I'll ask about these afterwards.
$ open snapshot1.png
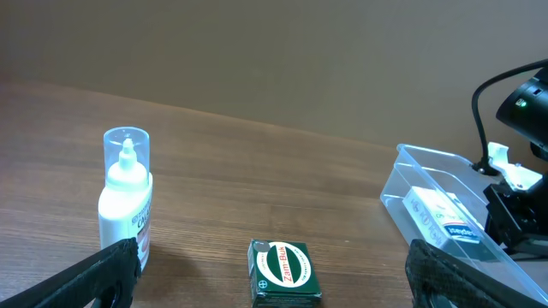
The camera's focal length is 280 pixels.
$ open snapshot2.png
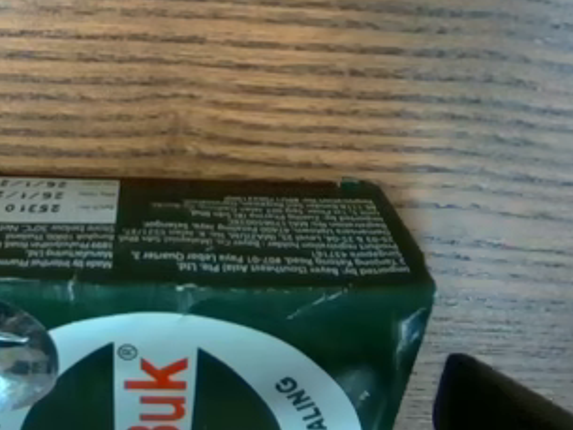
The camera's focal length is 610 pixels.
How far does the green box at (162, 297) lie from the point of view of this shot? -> 6.9cm
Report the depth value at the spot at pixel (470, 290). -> 10.9cm
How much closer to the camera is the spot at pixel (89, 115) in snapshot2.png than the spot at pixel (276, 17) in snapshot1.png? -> 43.6cm
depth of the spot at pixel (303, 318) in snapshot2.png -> 7.4cm
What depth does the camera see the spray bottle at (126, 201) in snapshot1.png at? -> 19.6cm
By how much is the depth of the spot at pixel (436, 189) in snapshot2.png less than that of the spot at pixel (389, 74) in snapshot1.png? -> 49.4cm
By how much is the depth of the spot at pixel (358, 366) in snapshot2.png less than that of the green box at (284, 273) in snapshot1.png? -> 18.3cm
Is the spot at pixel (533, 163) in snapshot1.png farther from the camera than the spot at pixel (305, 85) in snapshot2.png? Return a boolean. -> true
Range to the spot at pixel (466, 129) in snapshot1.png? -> 67.9cm
